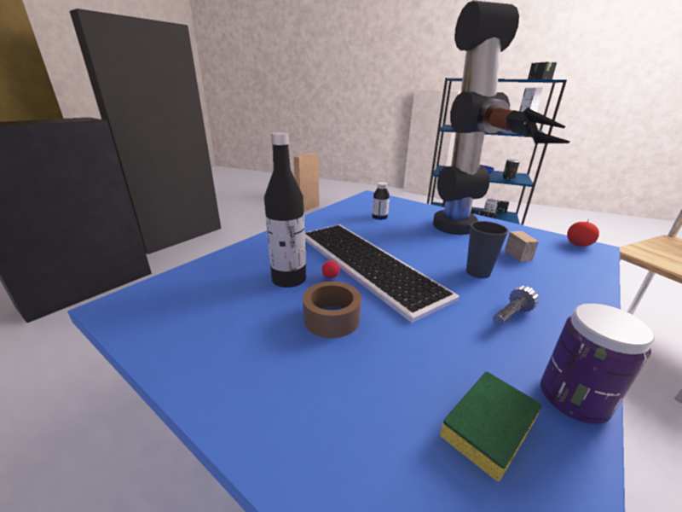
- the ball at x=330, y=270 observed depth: 697 mm
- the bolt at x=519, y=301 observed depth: 601 mm
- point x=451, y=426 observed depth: 382 mm
